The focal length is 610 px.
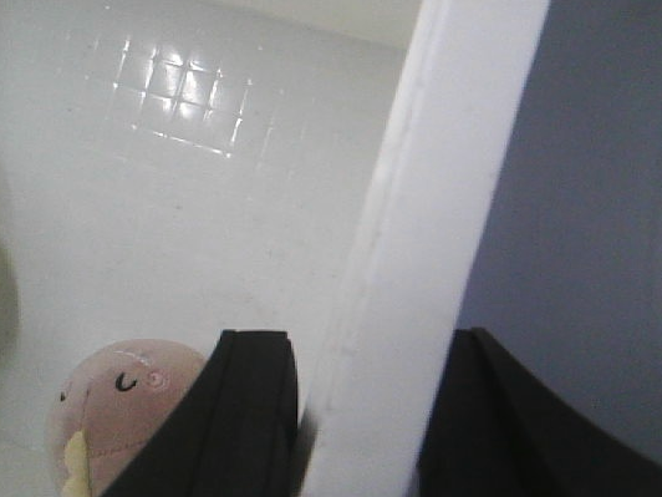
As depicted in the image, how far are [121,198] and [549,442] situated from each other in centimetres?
29.9

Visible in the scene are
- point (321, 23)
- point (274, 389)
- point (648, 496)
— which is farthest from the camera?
point (321, 23)

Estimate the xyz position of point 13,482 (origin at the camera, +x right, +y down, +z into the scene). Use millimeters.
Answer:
(-159, 117, 324)

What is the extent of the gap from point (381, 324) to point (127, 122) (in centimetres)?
28.7

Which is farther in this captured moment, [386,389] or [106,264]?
[106,264]

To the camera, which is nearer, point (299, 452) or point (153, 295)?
point (299, 452)

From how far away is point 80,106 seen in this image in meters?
0.339

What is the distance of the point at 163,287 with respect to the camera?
0.335m

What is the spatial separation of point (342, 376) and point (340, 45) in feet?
0.814

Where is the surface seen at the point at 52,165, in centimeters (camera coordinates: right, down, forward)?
(-15.4, -4.7, 34.6)

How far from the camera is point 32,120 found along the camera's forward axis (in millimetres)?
346

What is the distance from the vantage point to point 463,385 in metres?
0.100

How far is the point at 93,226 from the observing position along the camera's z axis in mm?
344

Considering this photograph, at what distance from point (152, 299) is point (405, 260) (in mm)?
276

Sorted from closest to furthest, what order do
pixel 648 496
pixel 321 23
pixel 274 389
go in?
pixel 648 496, pixel 274 389, pixel 321 23

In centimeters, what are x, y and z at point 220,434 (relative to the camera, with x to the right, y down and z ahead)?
(-1.5, 2.5, 8.6)

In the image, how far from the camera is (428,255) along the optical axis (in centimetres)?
8.4

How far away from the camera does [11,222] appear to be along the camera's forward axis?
355 millimetres

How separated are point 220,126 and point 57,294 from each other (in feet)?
0.435

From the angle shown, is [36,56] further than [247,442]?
Yes

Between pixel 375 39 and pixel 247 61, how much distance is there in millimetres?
68

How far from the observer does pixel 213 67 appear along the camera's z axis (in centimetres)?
31.8

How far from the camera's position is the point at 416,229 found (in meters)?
0.083
